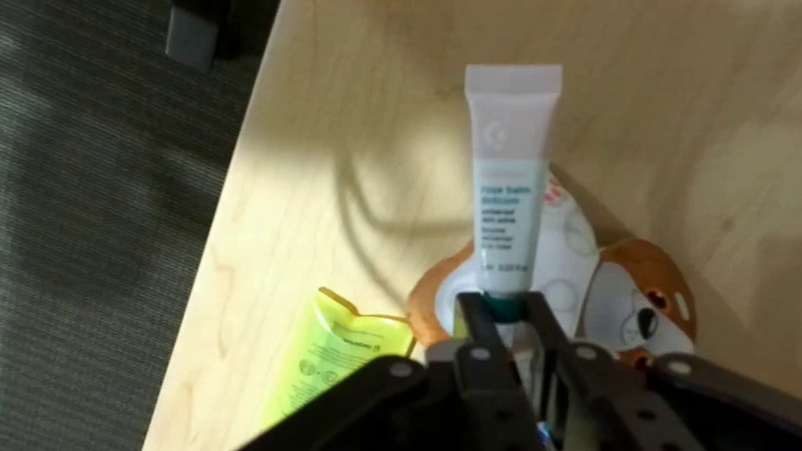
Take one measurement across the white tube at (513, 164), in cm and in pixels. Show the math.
Physical size ≈ 6.1 cm
Edge pixels: (513, 65), (513, 294)
Size in the image = 294 − 65 = 229 px
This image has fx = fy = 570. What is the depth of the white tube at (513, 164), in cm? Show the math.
Depth = focal length × physical size ÷ size in the image = 570 × 6.1 ÷ 229 = 15.2 cm
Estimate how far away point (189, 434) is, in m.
0.345
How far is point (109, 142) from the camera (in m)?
1.080
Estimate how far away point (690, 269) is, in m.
0.289
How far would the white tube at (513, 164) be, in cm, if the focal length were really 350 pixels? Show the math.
Depth = focal length × physical size ÷ size in the image = 350 × 6.1 ÷ 229 = 9.3 cm
